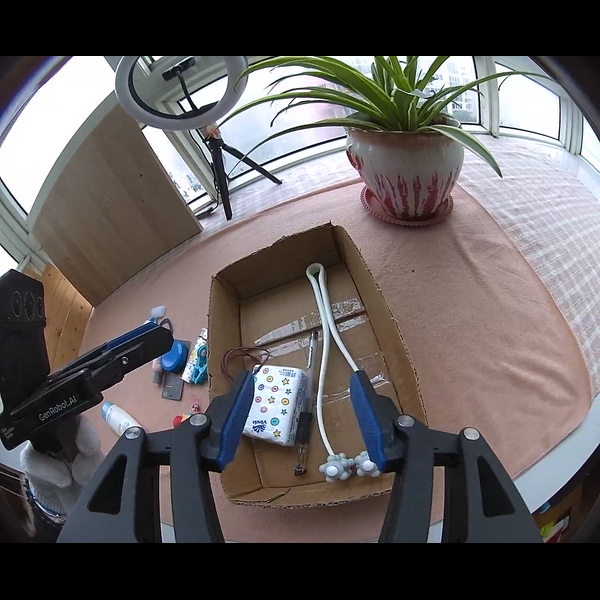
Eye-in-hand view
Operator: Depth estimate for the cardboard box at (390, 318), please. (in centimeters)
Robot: 17.6 cm
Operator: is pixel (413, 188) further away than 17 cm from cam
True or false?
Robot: true
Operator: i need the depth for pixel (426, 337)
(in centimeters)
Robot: 21.5 cm
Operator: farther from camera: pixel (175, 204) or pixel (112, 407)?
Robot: pixel (175, 204)
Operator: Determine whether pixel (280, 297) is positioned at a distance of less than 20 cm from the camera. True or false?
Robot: false
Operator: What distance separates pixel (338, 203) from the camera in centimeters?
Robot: 36.2 cm
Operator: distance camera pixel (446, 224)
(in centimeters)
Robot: 26.9 cm
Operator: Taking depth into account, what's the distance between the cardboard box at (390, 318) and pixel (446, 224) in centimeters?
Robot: 21.5 cm
